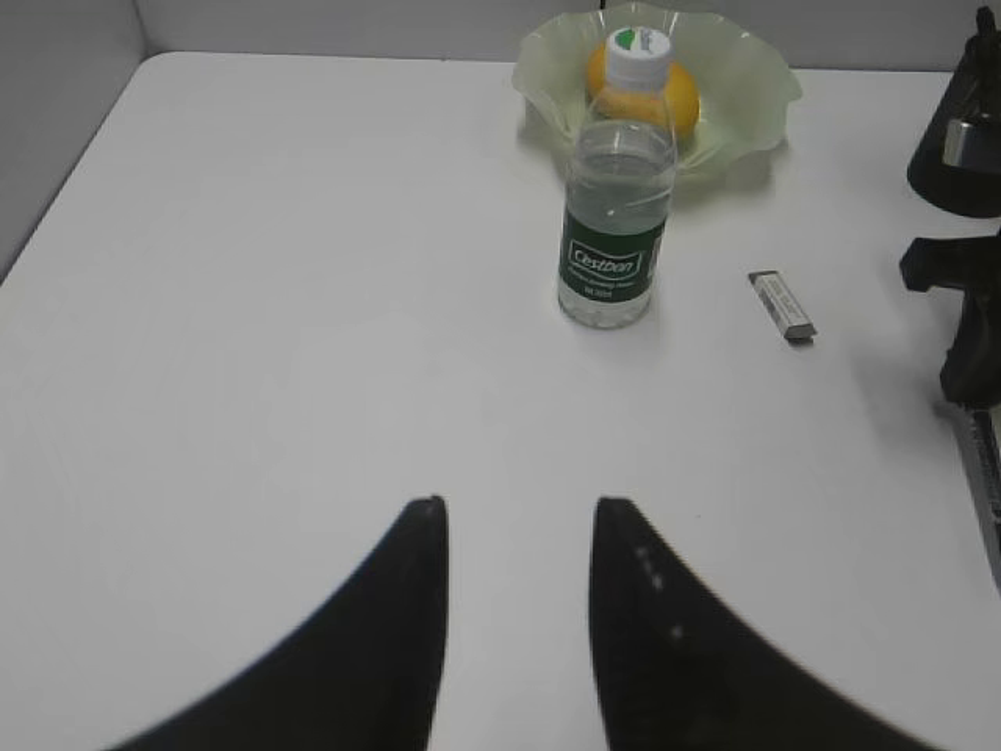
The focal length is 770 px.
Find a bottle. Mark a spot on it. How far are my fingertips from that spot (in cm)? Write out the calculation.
Where the fingertips would meet: pixel (517, 576), depth ~ 12.0 cm
Bottle: pixel (623, 163), depth ~ 39.3 cm
Forward = object depth - fingertip depth = 39.3 - 12.0 = 27.3 cm
Right of the fingertips ~ 6.0 cm
Down from the fingertips ~ -13.0 cm
Total distance = sqrt(forward**2 + right**2 + down**2) = sqrt(27.3**2 + 6.0**2 + (-13.0)**2) = 30.8 cm
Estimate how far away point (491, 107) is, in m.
0.638
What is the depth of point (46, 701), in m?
0.325
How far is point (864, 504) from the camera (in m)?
0.399
